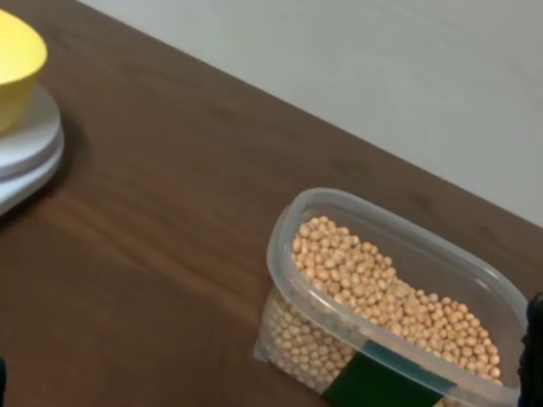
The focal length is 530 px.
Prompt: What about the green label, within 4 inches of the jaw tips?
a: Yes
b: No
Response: b: No

